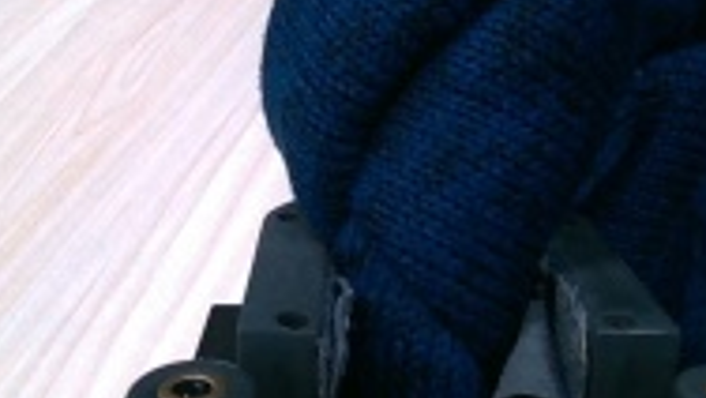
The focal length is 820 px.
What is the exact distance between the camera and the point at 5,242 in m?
0.281

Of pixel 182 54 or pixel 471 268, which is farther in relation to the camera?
pixel 182 54

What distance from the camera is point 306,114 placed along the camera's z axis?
8.9cm

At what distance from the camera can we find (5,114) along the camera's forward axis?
326 mm

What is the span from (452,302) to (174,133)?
22.3 cm

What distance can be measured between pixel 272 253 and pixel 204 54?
239 millimetres

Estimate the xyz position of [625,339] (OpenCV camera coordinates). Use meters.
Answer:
(0.026, 0.013, 0.076)

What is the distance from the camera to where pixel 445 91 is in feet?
0.281

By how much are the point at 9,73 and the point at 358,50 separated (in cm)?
29.7

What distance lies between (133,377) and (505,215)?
177mm

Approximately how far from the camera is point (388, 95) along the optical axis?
88 mm

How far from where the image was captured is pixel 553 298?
8.9 cm

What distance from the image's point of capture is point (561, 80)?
0.319 ft

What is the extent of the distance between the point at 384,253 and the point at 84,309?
0.622 feet

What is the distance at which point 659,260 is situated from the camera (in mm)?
110

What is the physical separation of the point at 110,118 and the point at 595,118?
0.250 m

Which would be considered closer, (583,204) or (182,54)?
(583,204)

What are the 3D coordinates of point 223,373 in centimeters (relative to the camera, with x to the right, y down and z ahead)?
(-1.1, 1.6, 7.2)

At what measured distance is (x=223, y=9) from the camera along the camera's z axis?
0.332 meters

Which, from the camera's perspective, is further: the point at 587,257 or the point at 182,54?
the point at 182,54

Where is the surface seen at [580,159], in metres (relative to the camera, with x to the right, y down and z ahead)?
(0.025, -0.004, 0.088)
